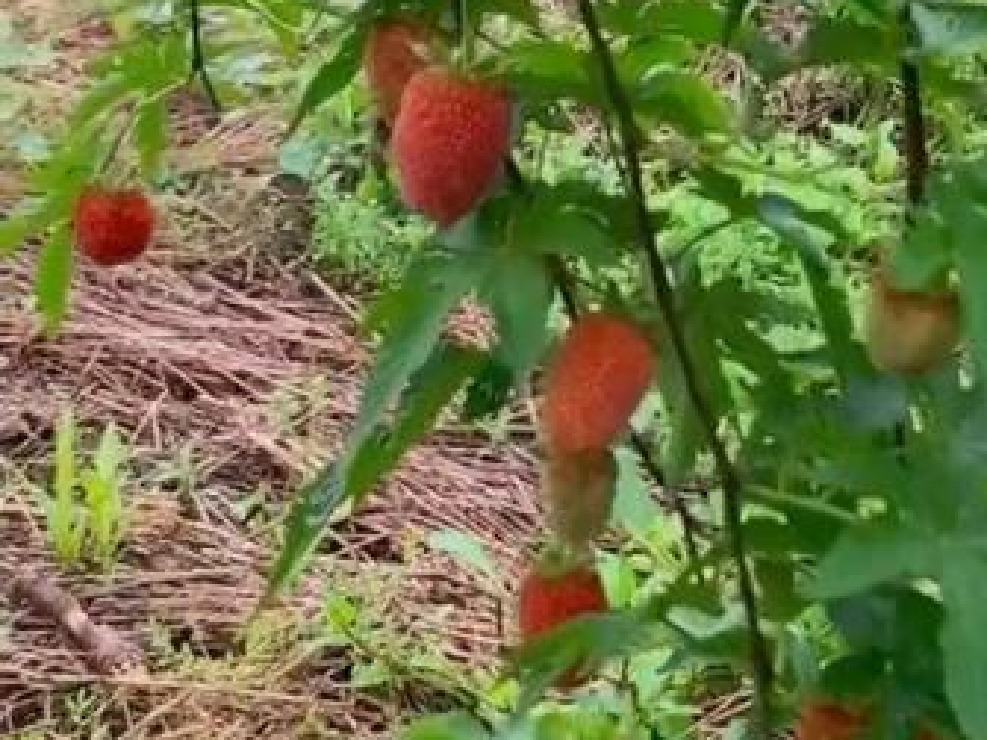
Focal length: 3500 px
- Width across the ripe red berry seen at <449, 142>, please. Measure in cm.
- 1.6 cm
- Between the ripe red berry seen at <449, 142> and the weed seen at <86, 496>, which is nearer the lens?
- the ripe red berry
